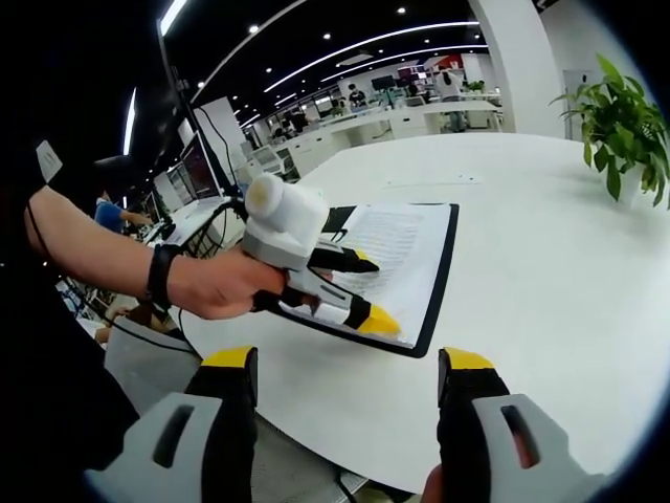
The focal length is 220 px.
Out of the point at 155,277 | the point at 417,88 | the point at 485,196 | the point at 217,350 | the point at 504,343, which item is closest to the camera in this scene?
the point at 155,277

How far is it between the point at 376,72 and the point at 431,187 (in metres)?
6.176

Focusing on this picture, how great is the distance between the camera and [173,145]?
3.719 m

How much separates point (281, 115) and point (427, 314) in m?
6.042

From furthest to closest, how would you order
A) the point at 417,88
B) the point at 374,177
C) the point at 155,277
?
the point at 417,88
the point at 374,177
the point at 155,277

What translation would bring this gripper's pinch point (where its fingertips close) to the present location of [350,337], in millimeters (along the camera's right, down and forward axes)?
(5, 40, 140)

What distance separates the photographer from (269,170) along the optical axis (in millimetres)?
3218

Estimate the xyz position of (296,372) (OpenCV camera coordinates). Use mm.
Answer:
(-58, 146, 248)

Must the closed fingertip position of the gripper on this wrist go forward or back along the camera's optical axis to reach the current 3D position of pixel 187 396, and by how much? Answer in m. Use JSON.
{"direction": "back", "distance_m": 0.078}

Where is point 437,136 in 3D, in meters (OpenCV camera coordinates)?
(0.442, -0.564, 0.869)

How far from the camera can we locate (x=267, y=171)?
3.241m

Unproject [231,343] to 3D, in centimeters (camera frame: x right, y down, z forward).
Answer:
(-18.9, 14.7, 32.1)

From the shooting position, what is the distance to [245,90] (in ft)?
12.740

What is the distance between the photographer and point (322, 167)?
3.300ft

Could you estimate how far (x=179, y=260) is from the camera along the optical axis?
0.557 feet

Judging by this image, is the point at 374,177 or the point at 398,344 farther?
the point at 374,177

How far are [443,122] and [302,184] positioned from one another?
423.2 centimetres

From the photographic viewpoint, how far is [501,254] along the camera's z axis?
0.269 metres

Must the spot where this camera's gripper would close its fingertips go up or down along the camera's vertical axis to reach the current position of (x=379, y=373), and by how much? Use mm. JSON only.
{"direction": "down", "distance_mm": 66}

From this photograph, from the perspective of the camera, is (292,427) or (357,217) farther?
(357,217)

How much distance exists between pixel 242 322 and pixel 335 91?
6286mm

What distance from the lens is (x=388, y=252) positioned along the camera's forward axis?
0.349 metres

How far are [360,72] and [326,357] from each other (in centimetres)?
663.1

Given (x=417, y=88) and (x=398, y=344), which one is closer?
(x=398, y=344)

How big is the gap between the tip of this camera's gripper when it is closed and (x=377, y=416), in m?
0.115

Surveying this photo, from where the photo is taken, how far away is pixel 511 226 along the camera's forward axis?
299 mm

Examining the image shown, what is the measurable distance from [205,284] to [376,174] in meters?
0.625
